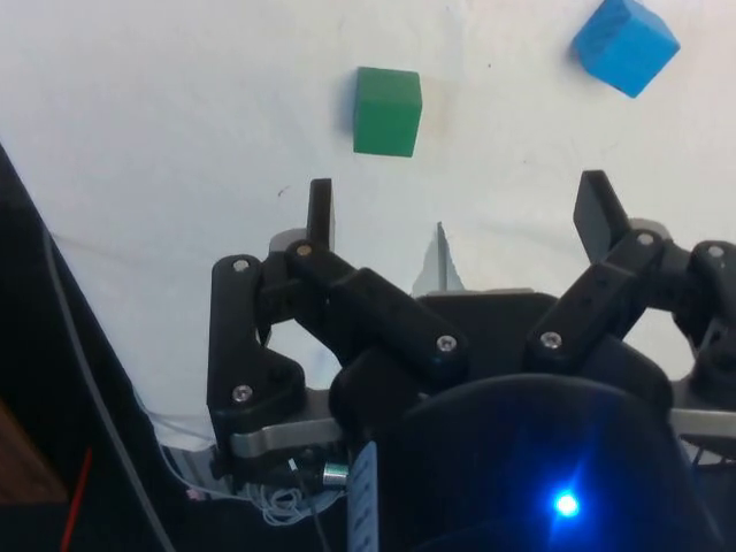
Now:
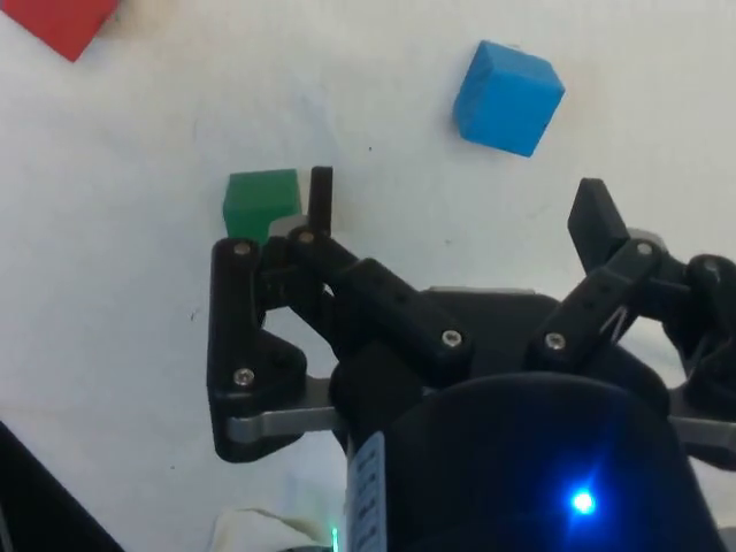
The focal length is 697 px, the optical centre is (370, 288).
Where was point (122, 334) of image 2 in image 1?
[212, 196]
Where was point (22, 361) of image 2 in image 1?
[109, 207]
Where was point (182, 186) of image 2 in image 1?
[313, 69]
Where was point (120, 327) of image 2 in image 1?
[212, 189]
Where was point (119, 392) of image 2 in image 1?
[190, 250]
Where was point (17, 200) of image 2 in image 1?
[158, 53]
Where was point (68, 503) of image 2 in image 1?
[107, 347]
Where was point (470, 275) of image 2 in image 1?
[534, 194]
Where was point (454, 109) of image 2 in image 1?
[573, 44]
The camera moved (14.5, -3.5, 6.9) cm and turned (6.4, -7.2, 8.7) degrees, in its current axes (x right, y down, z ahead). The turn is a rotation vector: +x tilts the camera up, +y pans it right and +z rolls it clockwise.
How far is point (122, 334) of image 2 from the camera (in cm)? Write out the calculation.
Same point in image 1: (212, 196)
Lens distortion: small
Corrected for the turn = (212, 196) rotated by (-6.4, 7.2, -8.7) degrees = (297, 293)
Parallax in x = 297 - 122 = 175 px
Pixels from centre = 297 - 370 = -73 px
Depth = (focal length · move right - pixels from centre · move ahead) / parallax = (697 · 14.5 - (-73) · 6.9) / 175 = (10106.5 - (-503.7)) / 175 = 10610.2 / 175 = 60.6 cm
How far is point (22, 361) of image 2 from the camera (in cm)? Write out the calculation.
Same point in image 1: (109, 207)
Lens distortion: small
Corrected for the turn = (109, 207) rotated by (-6.4, 7.2, -8.7) degrees = (202, 319)
Parallax in x = 202 - 22 = 180 px
Pixels from centre = 202 - 370 = -168 px
Depth = (focal length · move right - pixels from centre · move ahead) / parallax = (697 · 14.5 - (-168) · 6.9) / 180 = (10106.5 - (-1159.2)) / 180 = 11265.7 / 180 = 62.6 cm
